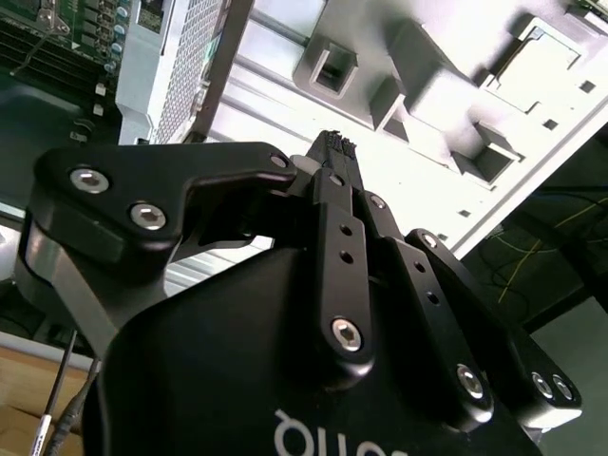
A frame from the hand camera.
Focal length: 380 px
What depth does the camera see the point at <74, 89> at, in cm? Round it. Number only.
33
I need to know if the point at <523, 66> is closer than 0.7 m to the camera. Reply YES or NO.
YES
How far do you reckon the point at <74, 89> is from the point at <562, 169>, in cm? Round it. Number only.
142
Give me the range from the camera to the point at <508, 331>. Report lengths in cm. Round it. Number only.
10
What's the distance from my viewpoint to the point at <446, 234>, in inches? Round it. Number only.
17
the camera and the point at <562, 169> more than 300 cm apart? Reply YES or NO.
NO
